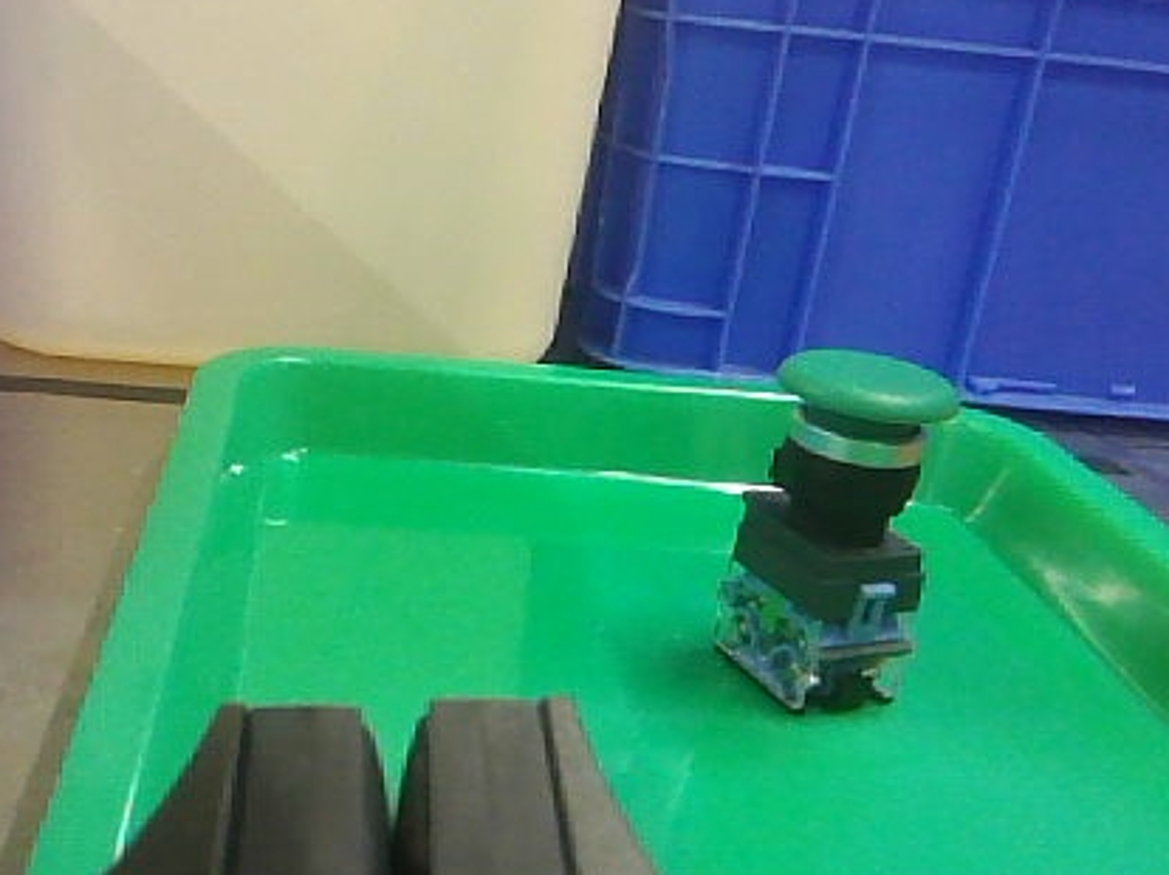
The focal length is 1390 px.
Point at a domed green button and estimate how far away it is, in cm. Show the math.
Location: (854, 385)
Edges: (778, 370), (958, 406)
Span in pixels = sqrt((958 - 778)^2 + (406 - 370)^2) = 184 px
Real span ≈ 3.7 cm
Distance = focal length * real span / span in pixels = 1390 * 3.7 / 184 = 28.0 cm
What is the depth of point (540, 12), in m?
0.454
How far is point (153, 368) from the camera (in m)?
0.496
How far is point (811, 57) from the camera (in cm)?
48.8
